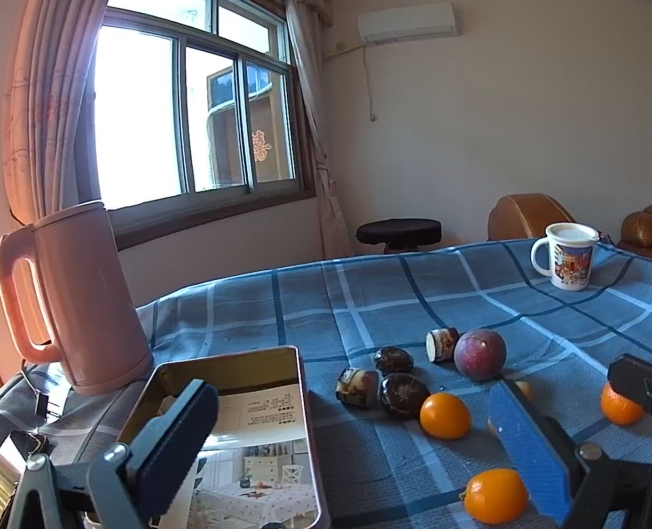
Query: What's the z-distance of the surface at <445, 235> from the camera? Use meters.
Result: 2.49 m
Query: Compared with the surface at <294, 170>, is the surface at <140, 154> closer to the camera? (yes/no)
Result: yes
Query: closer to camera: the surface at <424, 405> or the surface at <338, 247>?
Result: the surface at <424, 405>
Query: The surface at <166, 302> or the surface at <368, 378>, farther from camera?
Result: the surface at <166, 302>
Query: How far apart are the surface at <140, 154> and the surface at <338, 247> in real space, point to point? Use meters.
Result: 1.68 m
